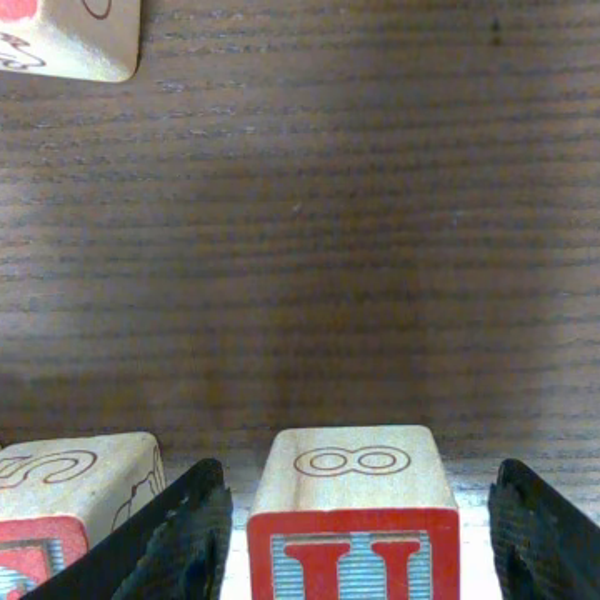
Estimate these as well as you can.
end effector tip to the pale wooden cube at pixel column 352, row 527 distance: 21 millimeters.
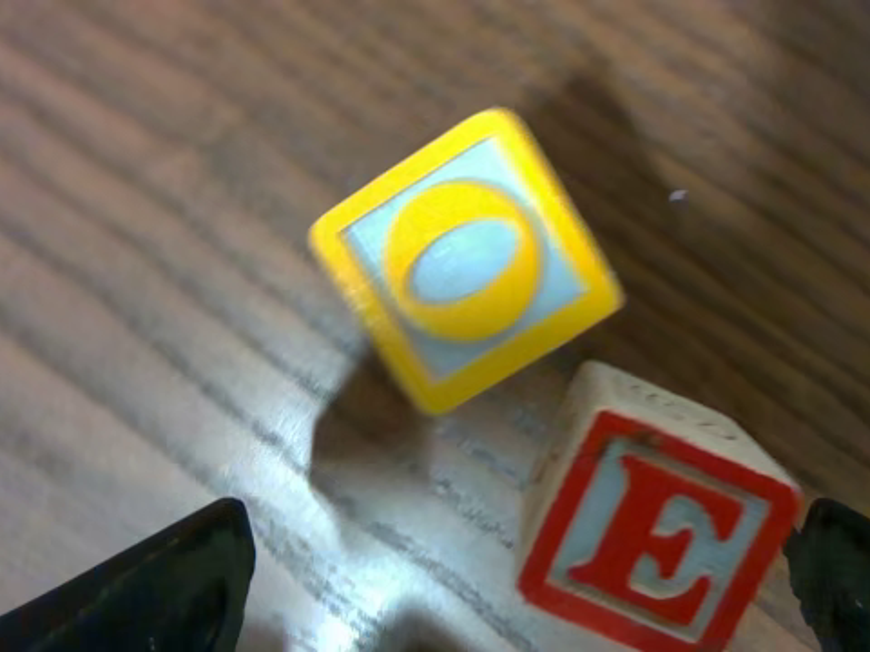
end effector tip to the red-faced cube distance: 30 millimeters.
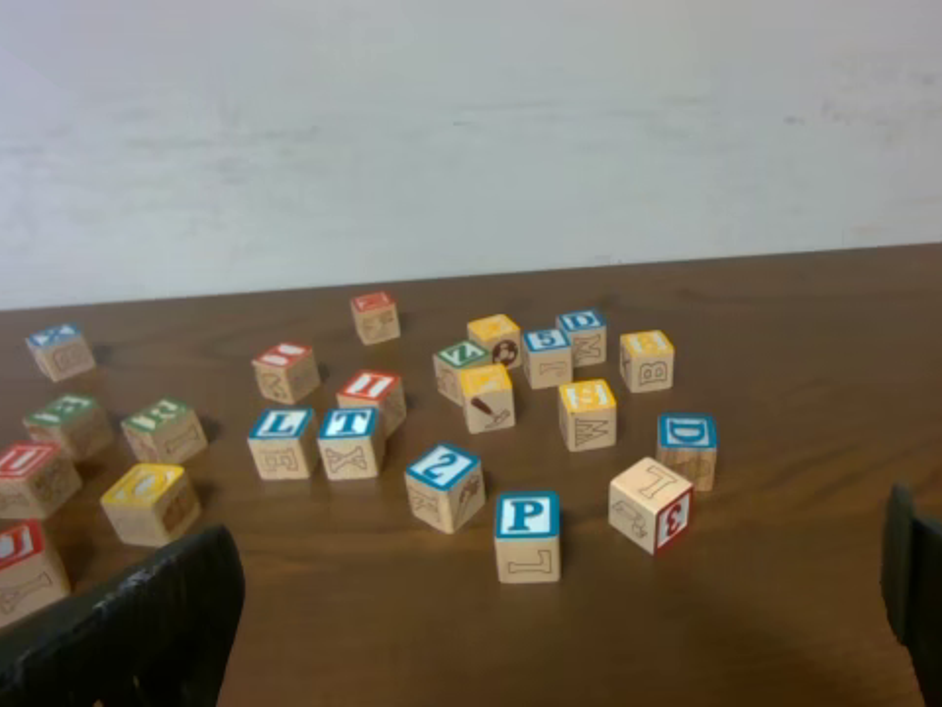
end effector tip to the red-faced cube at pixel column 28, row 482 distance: 375 millimeters.
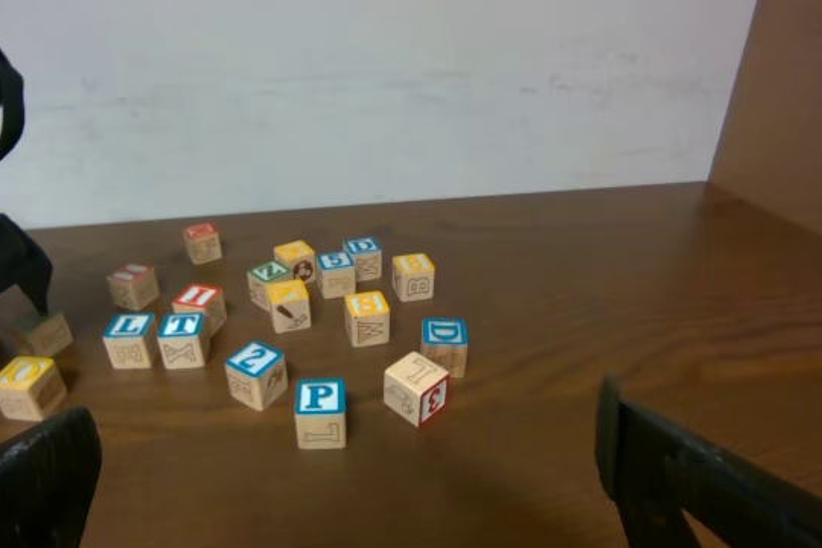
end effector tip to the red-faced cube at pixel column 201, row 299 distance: 323 millimeters.
